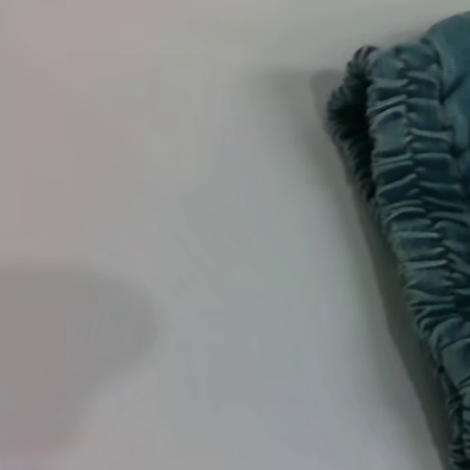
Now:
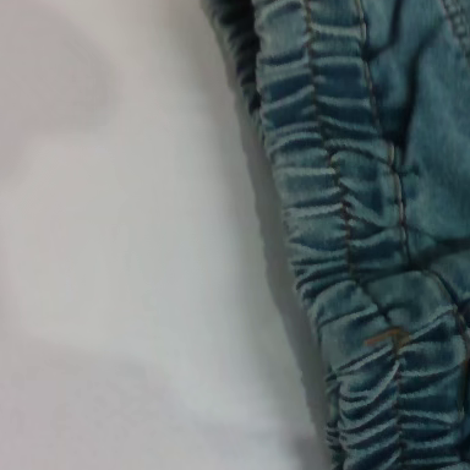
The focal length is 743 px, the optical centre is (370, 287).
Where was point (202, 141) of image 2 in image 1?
[333, 216]
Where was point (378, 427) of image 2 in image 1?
out of view
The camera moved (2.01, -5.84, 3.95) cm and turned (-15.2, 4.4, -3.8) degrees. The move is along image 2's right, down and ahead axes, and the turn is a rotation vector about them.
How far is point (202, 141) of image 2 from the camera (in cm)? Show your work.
Match in image 1: (333, 216)
Lens distortion: small
With the camera's turn undone = (333, 216) rotated by (15.2, -4.4, 3.8) degrees = (283, 1)
Disparity in y = 1 − 141 = -140 px
Pixels from centre = 1 − 287 = -286 px
Depth = (focal length × move down − pixels from centre × move ahead) / disparity = (743 × (-5.84) − (-286) × 3.95) / (-140) = (-4339.12 − (-1129.7)) / (-140) = -3209.42 / (-140) = 22.9 cm
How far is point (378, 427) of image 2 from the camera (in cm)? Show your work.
Match in image 1: out of view, so can't triangulate
Estimated depth ≈ 22.7 cm
